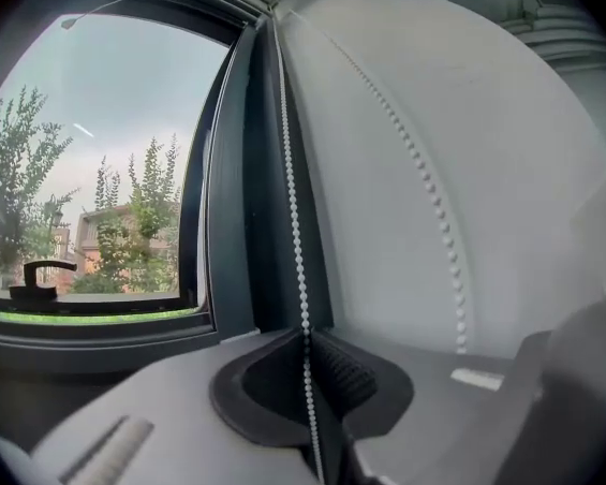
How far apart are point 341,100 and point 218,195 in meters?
0.146

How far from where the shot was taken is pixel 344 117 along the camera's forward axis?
0.406 feet

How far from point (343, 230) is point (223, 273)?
4.01 inches

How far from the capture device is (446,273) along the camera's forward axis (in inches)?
2.89

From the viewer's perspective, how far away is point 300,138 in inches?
6.17

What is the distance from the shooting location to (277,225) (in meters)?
0.131

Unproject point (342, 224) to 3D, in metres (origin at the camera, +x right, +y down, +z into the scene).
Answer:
(0.031, -0.014, 0.125)

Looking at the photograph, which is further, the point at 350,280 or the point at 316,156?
the point at 316,156

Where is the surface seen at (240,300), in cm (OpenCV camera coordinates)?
(-5.1, 4.8, 12.4)

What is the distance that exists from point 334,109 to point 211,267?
181mm

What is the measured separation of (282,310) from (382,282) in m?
0.077

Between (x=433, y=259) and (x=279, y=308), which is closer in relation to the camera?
(x=433, y=259)

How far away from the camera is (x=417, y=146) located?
84 mm

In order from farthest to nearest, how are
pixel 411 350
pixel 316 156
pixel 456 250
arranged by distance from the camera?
1. pixel 316 156
2. pixel 411 350
3. pixel 456 250

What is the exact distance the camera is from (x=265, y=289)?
128 millimetres

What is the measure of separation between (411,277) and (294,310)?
85 millimetres

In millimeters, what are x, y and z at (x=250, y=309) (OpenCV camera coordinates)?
(-44, 56, 126)

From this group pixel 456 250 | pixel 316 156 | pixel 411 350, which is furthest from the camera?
pixel 316 156

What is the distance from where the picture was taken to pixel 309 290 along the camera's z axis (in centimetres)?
12.0

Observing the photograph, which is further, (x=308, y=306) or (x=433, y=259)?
(x=308, y=306)

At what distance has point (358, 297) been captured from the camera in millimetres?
112

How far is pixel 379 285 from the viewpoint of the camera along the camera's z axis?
0.103 meters

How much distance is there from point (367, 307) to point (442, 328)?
5.2 centimetres
